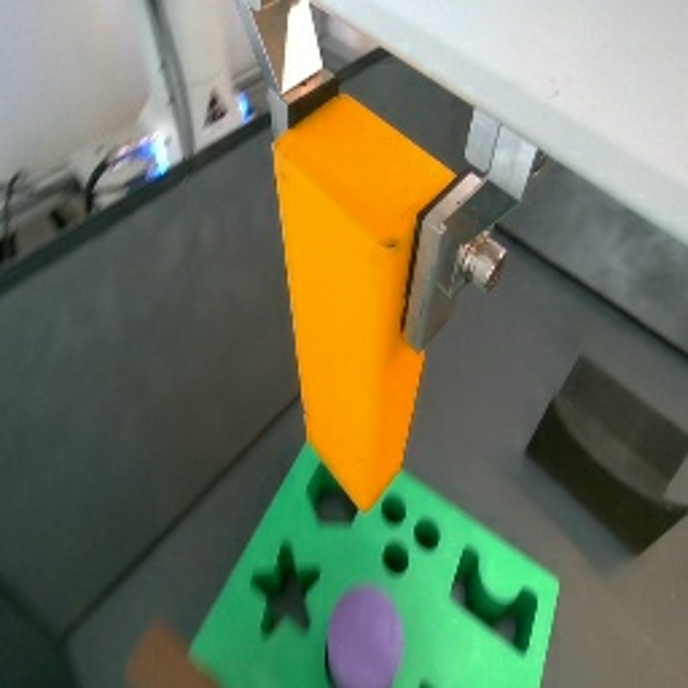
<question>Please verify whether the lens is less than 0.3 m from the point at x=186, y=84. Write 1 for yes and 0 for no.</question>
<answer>0</answer>
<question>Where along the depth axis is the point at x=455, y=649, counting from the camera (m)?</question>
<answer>0.314</answer>
